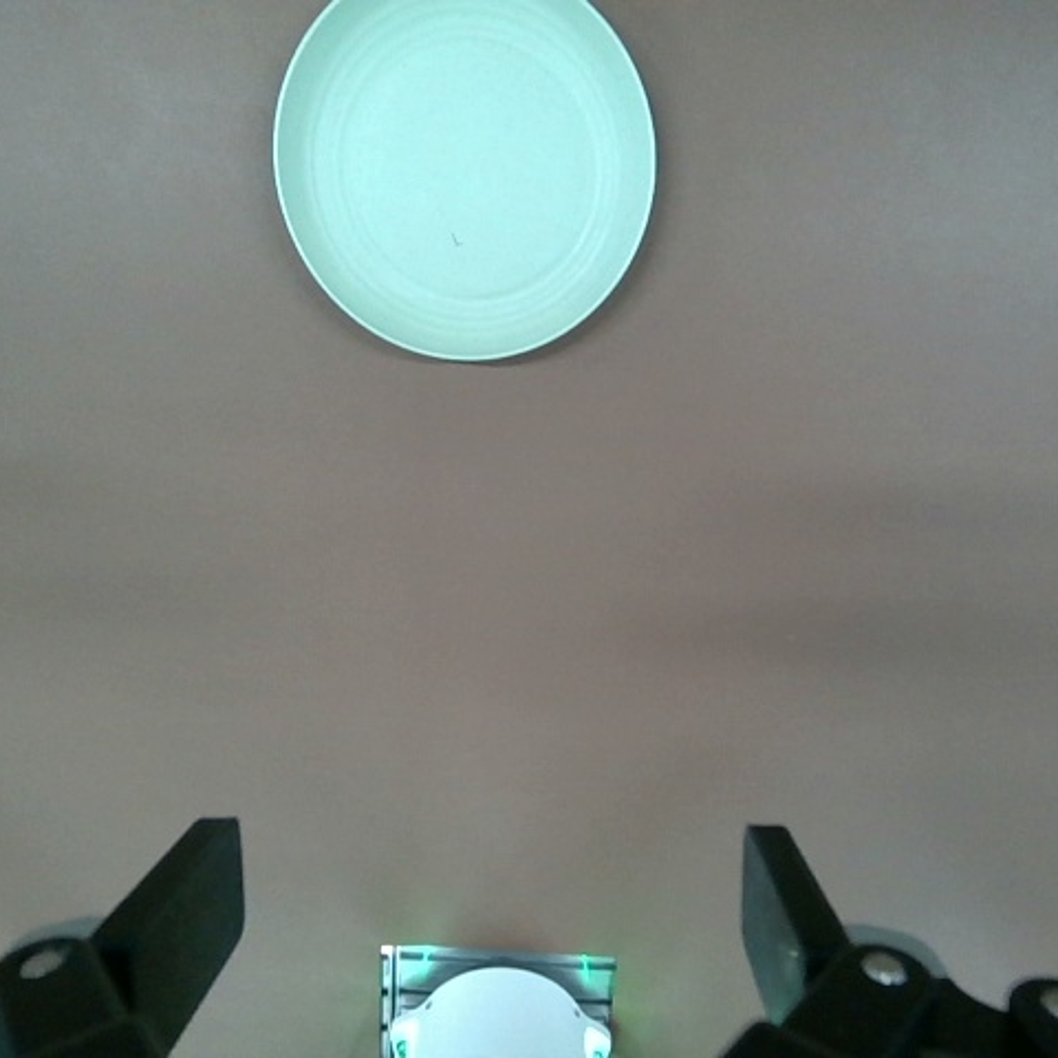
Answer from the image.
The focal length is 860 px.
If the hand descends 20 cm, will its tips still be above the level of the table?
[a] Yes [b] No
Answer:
[a]
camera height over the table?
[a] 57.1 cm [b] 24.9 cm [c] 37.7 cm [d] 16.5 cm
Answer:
[a]
